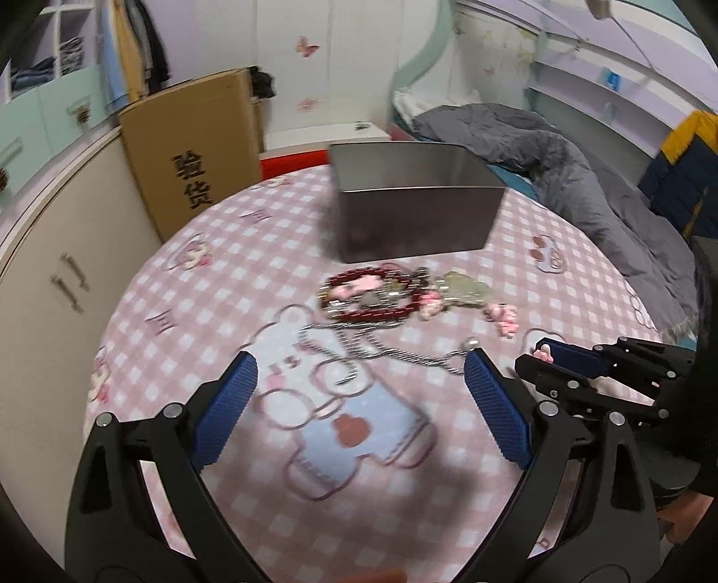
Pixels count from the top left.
What's the depth of the spot at pixel (371, 150) in this frame?
Options: 247 millimeters | 174 millimeters
=> 247 millimeters
Can you tell how far the cardboard carton at (189, 153) is from the camera?
Options: 703 millimeters | 1273 millimeters
=> 703 millimeters
Hey, which is nearer the camera, the spot at pixel (148, 282) or the grey quilt at (561, 157)?
Options: the spot at pixel (148, 282) | the grey quilt at (561, 157)
=> the spot at pixel (148, 282)
Which one is farther, camera-wise: the spot at pixel (285, 266) or the spot at pixel (171, 415)?
Options: the spot at pixel (285, 266) | the spot at pixel (171, 415)
=> the spot at pixel (285, 266)
